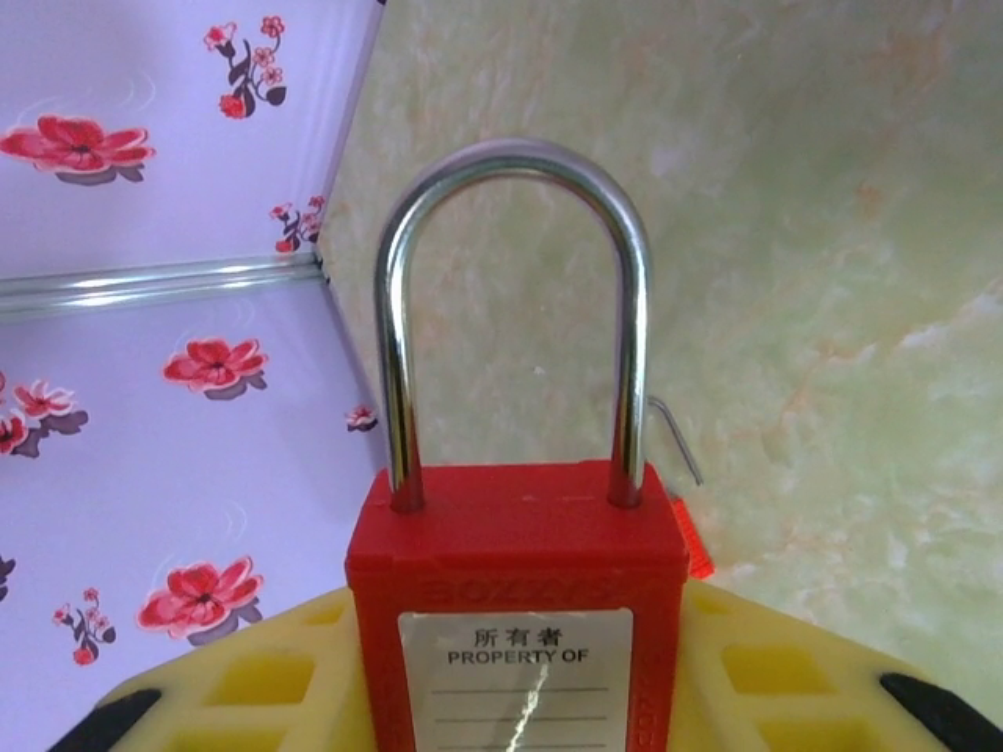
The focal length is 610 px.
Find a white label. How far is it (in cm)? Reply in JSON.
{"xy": [517, 666], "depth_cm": 7.4}
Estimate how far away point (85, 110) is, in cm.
53.2
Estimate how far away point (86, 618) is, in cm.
59.4
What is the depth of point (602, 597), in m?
0.071
